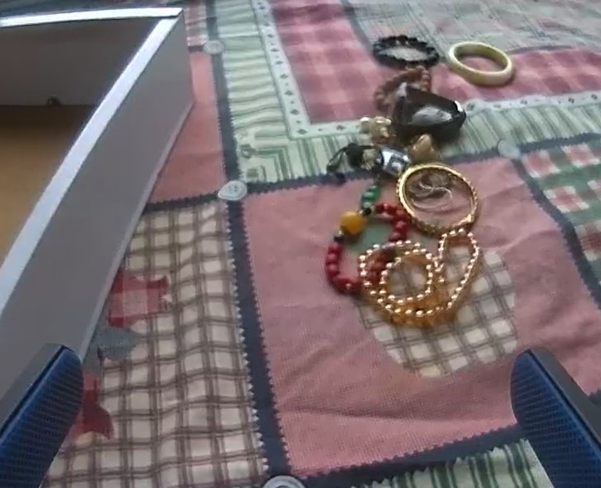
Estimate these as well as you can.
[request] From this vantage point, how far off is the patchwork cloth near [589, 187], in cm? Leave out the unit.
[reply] 40
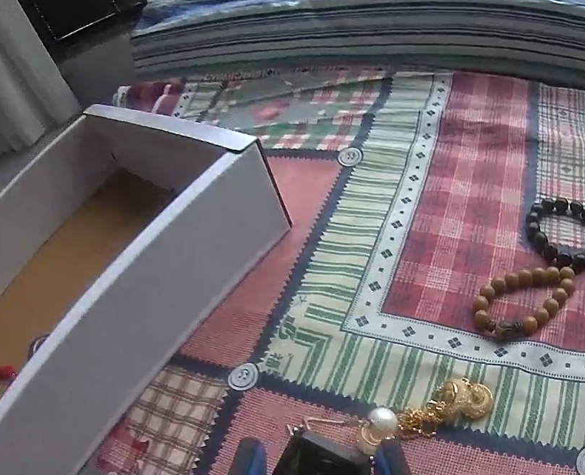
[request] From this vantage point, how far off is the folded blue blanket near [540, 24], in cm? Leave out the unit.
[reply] 41
